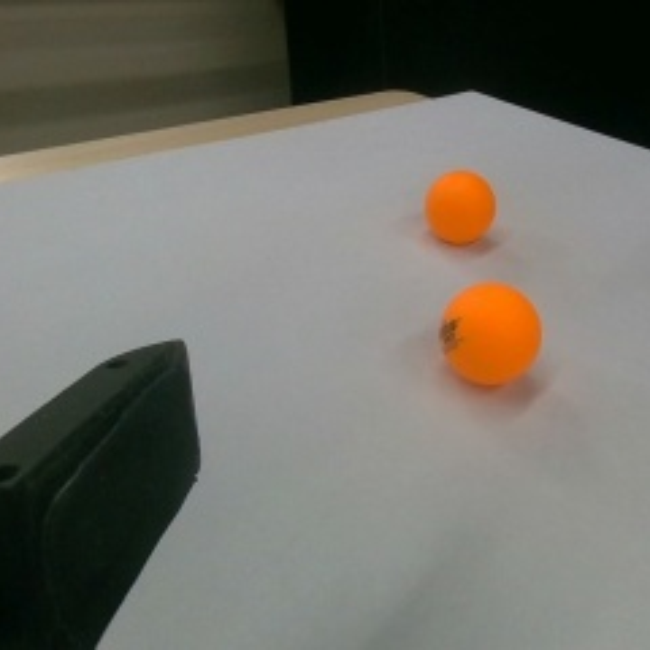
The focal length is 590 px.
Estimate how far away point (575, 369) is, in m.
0.254
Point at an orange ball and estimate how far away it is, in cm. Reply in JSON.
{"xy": [488, 329], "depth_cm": 21.6}
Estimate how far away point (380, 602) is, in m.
0.162
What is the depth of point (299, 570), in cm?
16.7
